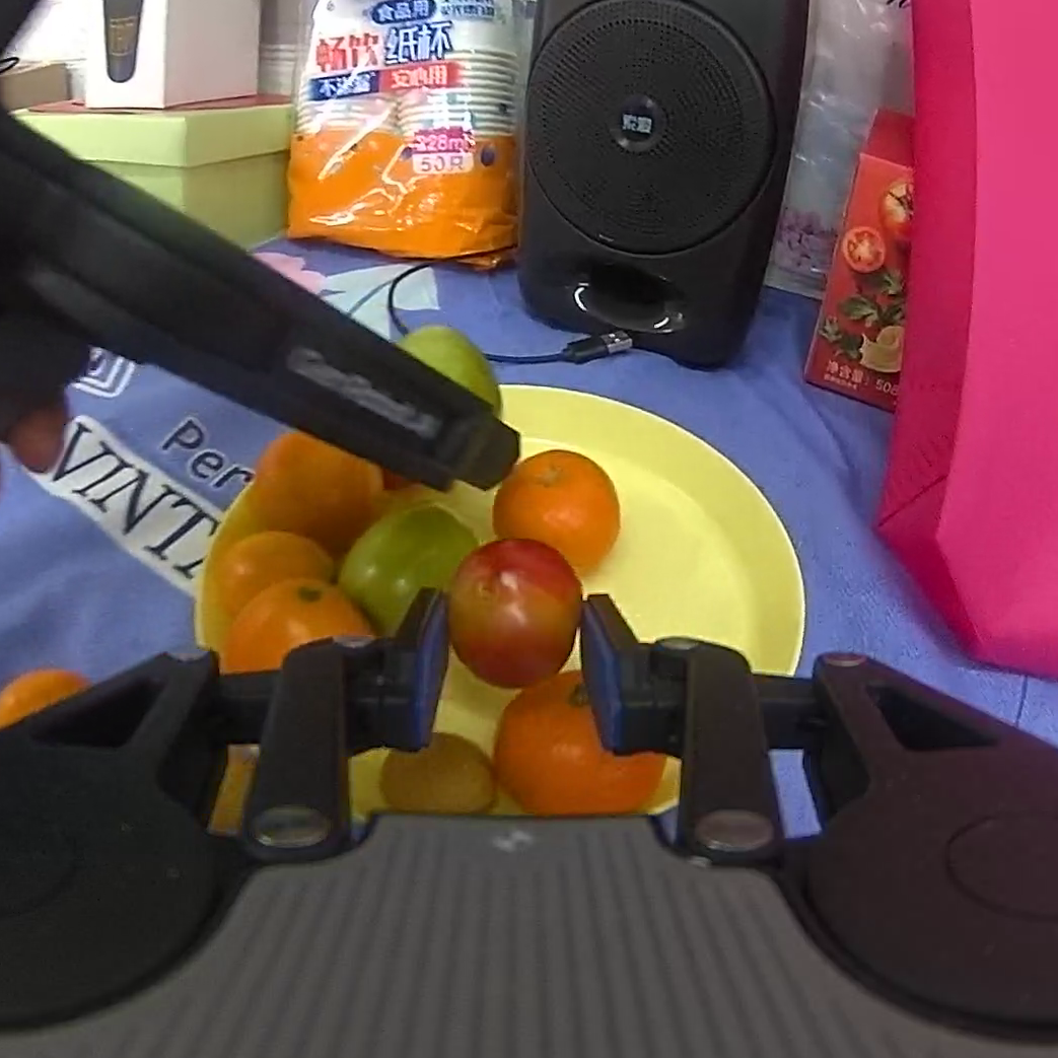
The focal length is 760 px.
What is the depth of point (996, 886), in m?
0.04
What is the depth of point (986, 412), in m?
0.19
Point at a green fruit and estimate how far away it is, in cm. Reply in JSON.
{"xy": [407, 562], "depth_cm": 19.8}
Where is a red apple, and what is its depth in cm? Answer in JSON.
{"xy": [515, 610], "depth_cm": 12.9}
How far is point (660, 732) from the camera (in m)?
0.10
